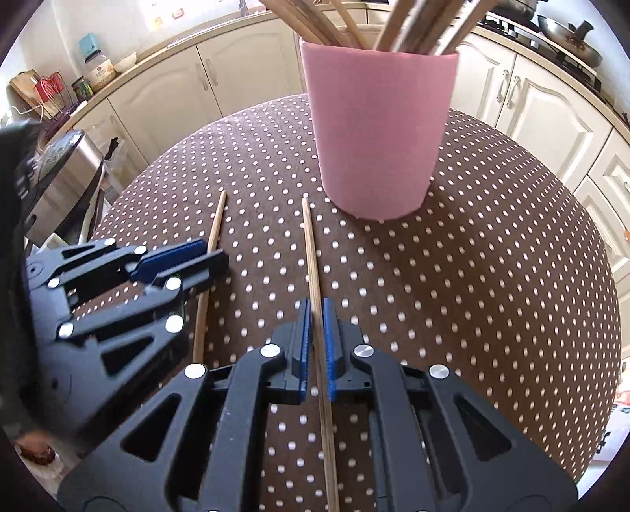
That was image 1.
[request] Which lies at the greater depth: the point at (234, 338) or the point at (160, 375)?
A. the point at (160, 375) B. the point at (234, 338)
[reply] B. the point at (234, 338)
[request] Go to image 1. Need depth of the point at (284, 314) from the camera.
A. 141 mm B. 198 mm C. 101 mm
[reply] A. 141 mm
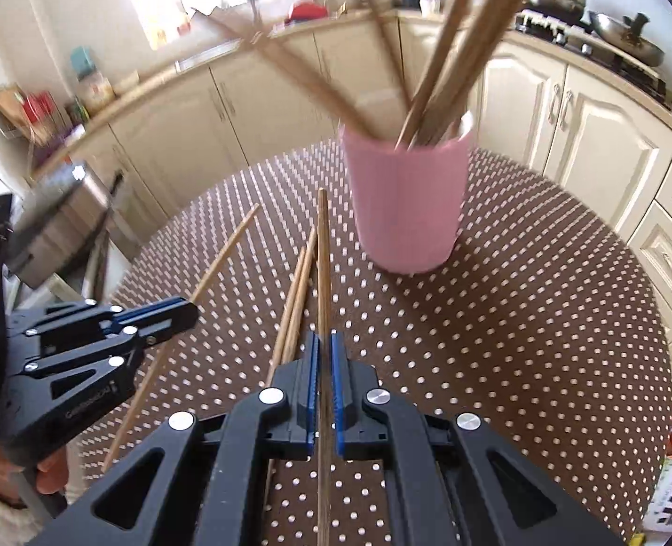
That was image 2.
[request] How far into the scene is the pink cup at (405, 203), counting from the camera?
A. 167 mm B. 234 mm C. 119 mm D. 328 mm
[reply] A. 167 mm
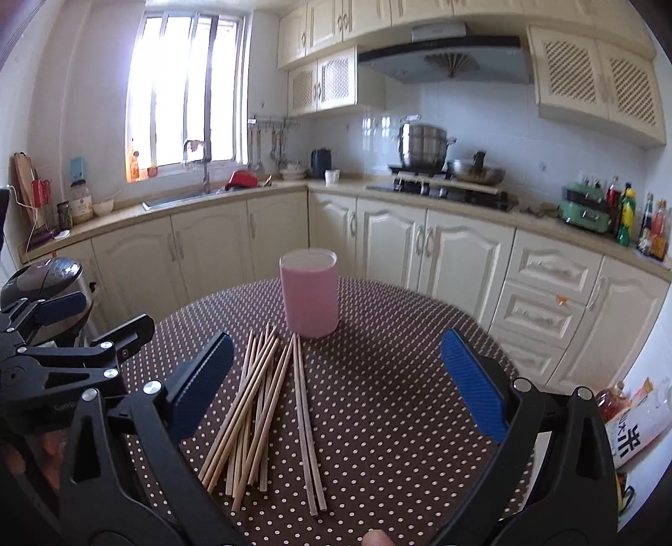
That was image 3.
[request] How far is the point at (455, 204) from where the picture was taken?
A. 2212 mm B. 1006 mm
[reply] B. 1006 mm
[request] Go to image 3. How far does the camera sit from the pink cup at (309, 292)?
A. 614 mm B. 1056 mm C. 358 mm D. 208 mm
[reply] C. 358 mm
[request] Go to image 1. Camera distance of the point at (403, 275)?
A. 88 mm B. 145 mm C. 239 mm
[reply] B. 145 mm
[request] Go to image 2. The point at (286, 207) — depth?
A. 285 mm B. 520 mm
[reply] A. 285 mm
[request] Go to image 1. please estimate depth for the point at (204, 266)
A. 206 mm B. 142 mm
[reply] B. 142 mm
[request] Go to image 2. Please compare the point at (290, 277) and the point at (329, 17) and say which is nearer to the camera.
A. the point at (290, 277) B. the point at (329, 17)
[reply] A. the point at (290, 277)
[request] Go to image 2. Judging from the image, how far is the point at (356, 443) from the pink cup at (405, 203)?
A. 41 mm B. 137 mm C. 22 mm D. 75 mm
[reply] B. 137 mm
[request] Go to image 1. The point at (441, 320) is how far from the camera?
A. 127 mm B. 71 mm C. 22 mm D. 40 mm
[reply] A. 127 mm
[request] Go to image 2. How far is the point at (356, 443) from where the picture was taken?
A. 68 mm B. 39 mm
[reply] A. 68 mm
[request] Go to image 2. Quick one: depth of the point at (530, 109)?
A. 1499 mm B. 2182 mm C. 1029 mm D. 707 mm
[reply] D. 707 mm
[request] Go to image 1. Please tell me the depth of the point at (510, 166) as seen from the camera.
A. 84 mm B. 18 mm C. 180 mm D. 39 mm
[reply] C. 180 mm
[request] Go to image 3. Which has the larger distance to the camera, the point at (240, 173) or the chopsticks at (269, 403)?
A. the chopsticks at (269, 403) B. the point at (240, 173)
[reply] B. the point at (240, 173)
